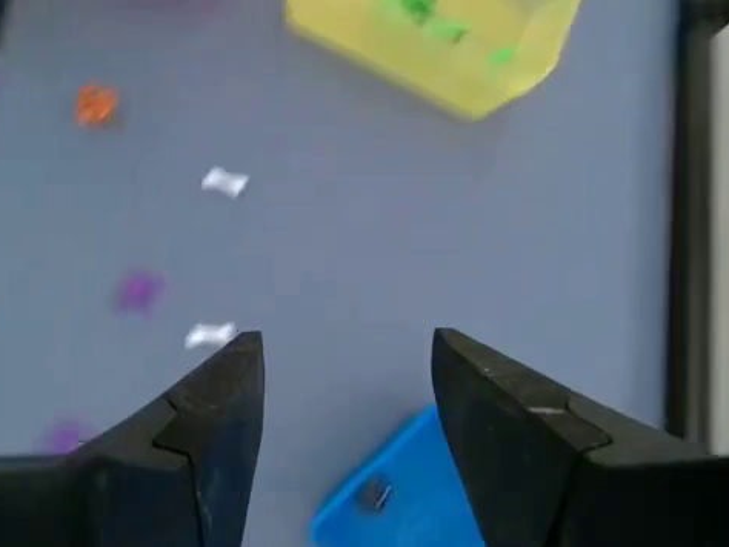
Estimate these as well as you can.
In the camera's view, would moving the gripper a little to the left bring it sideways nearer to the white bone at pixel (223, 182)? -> Yes
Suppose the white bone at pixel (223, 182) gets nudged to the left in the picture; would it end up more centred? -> No
